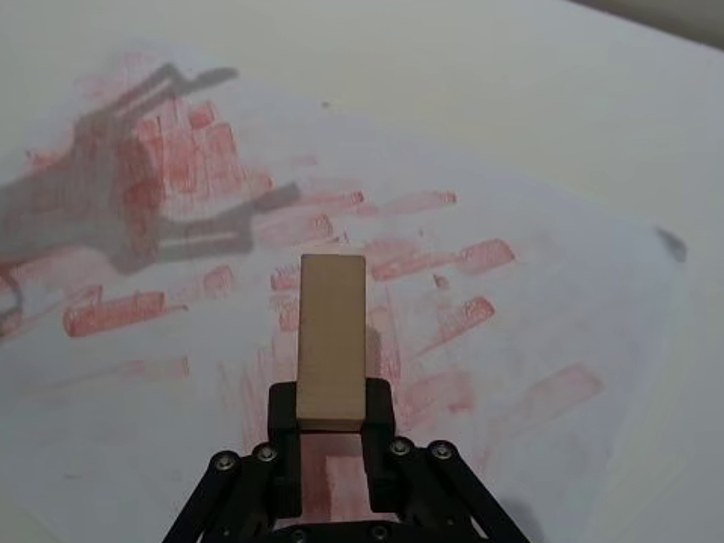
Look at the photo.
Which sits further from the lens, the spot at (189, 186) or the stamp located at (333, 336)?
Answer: The spot at (189, 186)
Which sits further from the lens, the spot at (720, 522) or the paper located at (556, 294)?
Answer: The paper located at (556, 294)
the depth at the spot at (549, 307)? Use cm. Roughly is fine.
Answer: 22 cm
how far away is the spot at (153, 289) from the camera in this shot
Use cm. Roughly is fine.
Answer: 23 cm
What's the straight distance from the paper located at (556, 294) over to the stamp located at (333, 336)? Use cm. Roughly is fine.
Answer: 10 cm
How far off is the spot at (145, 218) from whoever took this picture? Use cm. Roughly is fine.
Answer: 25 cm
